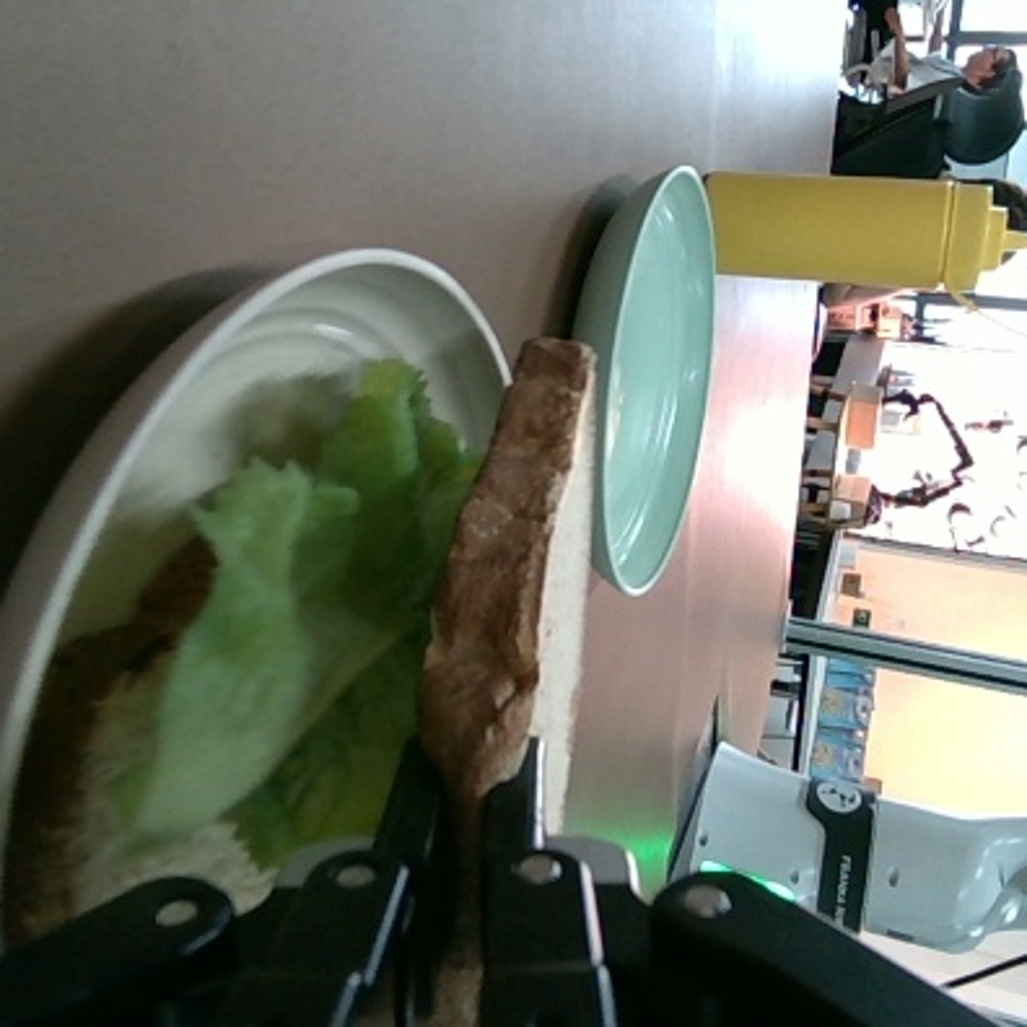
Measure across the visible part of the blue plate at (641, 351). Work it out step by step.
Real span: about 18.8 cm
Edges: (628, 592), (652, 181)
Apparent span = sqrt((652 - 628)^2 + (592 - 181)^2) = 412 px
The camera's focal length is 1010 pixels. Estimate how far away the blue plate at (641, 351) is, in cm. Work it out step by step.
Distance from the camera = focal length * real span / apparent span = 1010 * 18.8 / 412 = 46.1 cm
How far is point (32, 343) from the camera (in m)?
0.164
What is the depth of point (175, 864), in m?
0.173
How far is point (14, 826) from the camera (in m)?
0.153
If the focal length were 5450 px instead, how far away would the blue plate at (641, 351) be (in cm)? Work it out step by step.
Distance from the camera = focal length * real span / apparent span = 5450 * 18.8 / 412 = 248.7 cm
